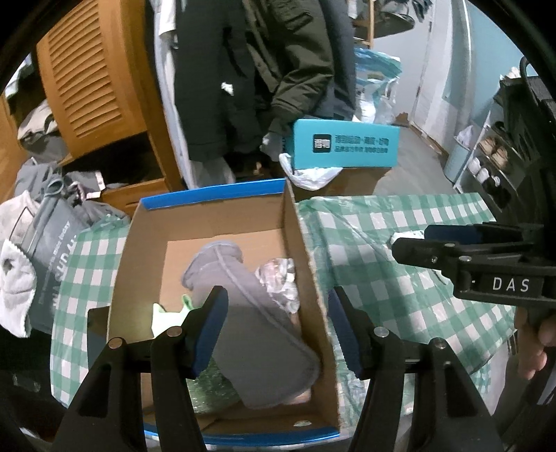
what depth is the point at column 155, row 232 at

That's 312 millimetres.

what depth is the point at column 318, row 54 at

That's 366 millimetres.

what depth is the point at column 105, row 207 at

That's 676 millimetres.

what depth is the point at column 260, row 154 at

That's 887 millimetres.

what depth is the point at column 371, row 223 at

That's 379 millimetres.

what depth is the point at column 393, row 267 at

That's 331 millimetres.

